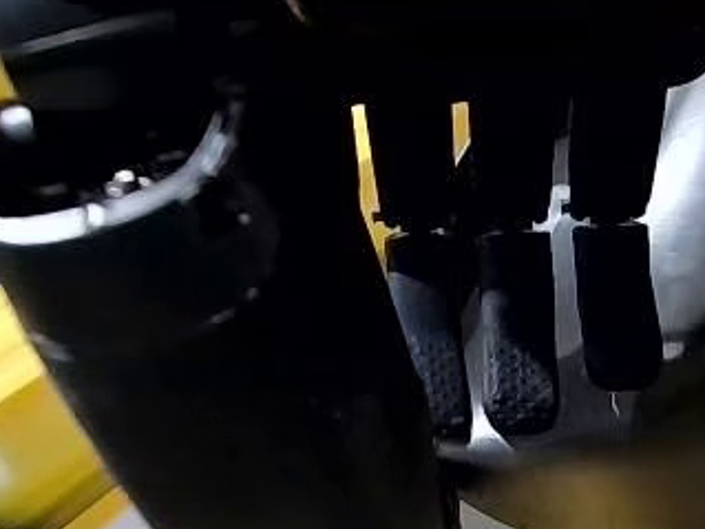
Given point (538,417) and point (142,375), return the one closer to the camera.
point (142,375)
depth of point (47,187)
0.069 m
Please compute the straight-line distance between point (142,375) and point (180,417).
0.006 m
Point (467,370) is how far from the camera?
0.119 m
